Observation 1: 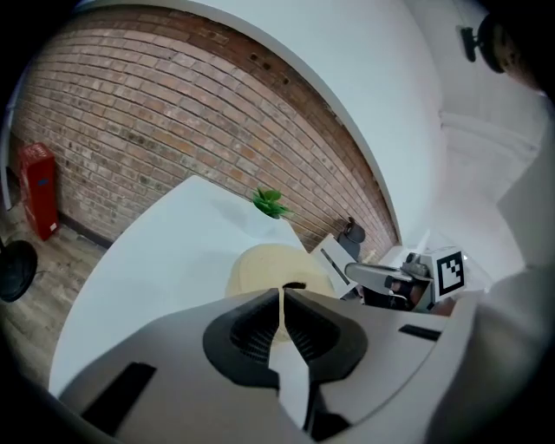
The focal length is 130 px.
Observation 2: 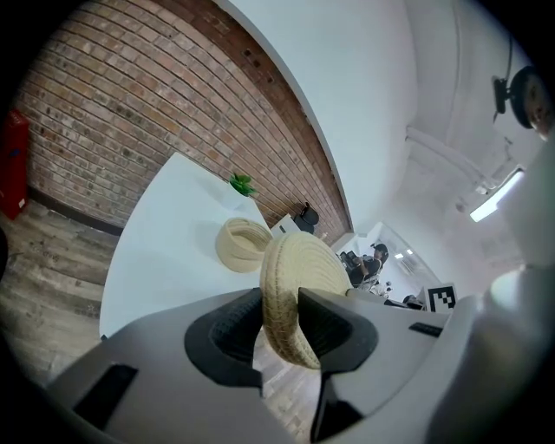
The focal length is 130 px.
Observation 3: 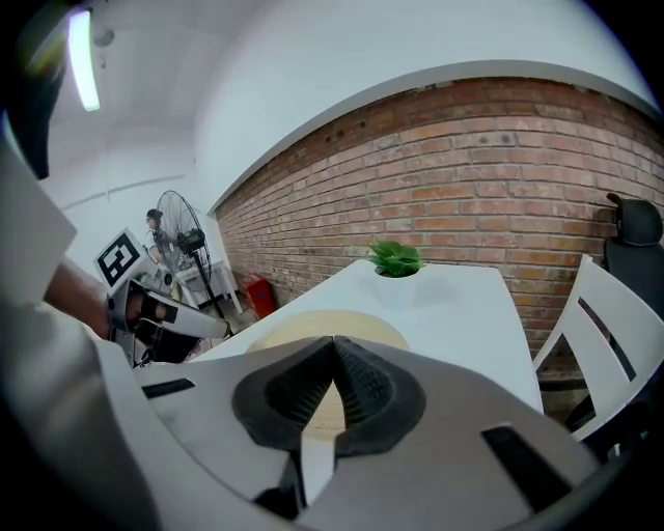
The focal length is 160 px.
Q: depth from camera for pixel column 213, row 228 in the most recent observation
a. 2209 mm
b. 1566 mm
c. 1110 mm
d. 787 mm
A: a
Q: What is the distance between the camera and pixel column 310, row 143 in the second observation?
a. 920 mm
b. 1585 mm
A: a
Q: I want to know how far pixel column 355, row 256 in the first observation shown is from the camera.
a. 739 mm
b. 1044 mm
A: b
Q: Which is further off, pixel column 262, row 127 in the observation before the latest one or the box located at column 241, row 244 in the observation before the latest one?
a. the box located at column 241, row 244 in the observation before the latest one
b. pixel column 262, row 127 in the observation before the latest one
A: b
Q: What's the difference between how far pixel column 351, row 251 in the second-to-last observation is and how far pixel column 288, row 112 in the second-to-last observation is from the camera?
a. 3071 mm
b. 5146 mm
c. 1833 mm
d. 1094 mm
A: c
